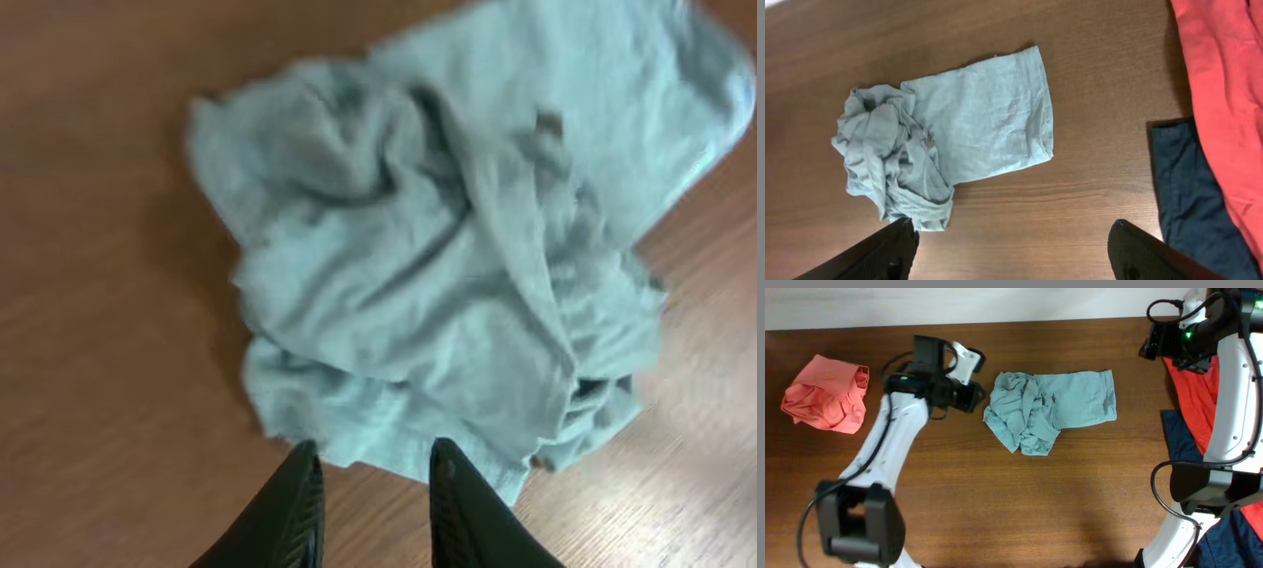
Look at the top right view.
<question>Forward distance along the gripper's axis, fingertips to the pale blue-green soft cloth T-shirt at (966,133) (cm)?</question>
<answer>28.9</answer>
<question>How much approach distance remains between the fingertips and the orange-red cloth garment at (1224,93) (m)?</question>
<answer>0.206</answer>
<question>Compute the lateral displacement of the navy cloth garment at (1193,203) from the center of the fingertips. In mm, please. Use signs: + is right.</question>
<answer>+229</answer>
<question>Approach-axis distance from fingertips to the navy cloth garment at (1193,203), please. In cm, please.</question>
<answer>18.5</answer>
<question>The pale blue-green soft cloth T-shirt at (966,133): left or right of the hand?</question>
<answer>left</answer>
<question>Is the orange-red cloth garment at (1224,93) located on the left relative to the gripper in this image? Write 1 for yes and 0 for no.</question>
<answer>0</answer>
